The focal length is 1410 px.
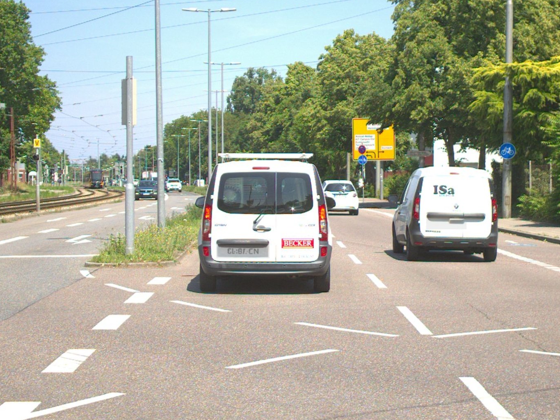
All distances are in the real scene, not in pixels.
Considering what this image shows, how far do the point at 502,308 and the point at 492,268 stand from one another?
7676 mm

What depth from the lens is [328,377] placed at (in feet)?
35.4

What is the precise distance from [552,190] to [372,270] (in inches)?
1081

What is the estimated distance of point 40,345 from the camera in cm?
1287

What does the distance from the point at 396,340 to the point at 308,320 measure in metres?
1.85

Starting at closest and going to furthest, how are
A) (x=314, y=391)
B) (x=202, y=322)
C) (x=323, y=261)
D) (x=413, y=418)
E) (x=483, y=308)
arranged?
(x=413, y=418) → (x=314, y=391) → (x=202, y=322) → (x=483, y=308) → (x=323, y=261)

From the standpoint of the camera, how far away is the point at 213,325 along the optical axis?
14.4m

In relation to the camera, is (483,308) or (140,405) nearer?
(140,405)

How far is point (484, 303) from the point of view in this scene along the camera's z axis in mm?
17278

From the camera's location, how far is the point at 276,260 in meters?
17.8

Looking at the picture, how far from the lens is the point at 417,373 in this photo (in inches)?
430

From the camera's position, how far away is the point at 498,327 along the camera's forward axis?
14.4m

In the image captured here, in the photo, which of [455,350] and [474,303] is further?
[474,303]

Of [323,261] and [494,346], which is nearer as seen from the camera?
[494,346]

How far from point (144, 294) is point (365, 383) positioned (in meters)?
8.02

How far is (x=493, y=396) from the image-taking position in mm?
9819

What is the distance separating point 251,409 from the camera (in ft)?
30.5

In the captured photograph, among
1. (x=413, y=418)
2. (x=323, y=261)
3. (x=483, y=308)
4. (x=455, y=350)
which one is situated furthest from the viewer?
(x=323, y=261)

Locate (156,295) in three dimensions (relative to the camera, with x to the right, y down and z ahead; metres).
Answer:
(-1.58, 1.08, 18.10)

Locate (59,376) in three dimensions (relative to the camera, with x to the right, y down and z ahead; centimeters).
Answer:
(-170, 127, 1085)

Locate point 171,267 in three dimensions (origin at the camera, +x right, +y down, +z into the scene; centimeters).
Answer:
(-182, 96, 2362)

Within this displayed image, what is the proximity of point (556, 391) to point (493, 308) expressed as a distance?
21.3 feet

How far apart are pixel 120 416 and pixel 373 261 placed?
17121 millimetres
